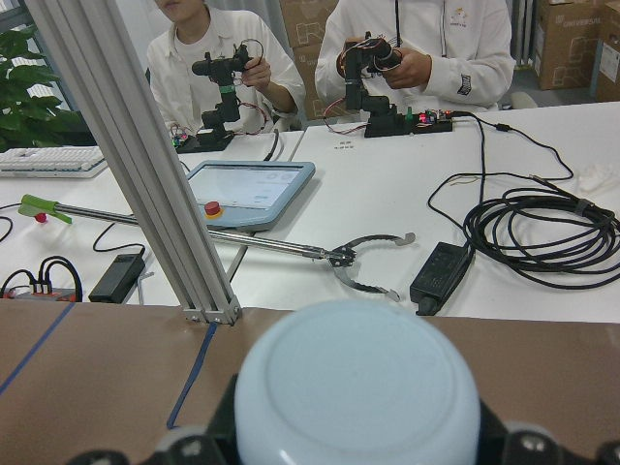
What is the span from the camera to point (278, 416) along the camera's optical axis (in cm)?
10.4

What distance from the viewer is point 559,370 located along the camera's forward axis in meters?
0.432

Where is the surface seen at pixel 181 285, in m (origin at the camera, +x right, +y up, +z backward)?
(-0.153, -0.062, -0.530)

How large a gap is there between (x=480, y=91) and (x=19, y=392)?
1.264 metres

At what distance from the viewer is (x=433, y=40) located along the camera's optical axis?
1.283 m

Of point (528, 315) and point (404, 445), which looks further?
point (528, 315)

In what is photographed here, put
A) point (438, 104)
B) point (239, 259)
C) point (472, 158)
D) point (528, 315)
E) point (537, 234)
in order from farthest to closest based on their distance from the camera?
point (438, 104), point (472, 158), point (239, 259), point (537, 234), point (528, 315)

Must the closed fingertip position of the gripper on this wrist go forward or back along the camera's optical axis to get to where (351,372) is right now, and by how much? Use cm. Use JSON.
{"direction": "back", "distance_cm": 4.6}

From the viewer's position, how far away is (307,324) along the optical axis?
0.131m

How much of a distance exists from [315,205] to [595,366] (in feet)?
1.786

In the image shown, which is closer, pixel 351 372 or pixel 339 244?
pixel 351 372

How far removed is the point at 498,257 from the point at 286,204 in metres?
0.381

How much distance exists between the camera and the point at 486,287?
631 millimetres

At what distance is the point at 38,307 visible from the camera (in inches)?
25.93

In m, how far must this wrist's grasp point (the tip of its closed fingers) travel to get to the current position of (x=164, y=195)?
0.340

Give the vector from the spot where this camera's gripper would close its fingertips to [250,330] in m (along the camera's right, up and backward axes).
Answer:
(-0.086, -0.061, -0.384)

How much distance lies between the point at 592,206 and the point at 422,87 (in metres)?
0.675

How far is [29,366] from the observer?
1.868ft

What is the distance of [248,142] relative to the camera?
1.147m

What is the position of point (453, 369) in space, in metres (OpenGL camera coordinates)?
(0.036, -0.035, -0.115)

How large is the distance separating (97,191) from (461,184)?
2.744 ft

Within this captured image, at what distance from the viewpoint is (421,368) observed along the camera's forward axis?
114 mm

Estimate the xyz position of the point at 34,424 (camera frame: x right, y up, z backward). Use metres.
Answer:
(-0.309, -0.214, -0.498)

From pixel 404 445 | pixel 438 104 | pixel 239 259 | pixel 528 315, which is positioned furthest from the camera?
pixel 438 104

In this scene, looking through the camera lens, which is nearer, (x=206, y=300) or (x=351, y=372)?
(x=351, y=372)

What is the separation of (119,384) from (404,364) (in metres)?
0.495

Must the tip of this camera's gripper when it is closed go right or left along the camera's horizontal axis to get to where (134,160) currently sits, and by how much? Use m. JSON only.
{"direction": "left", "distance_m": 0.179}
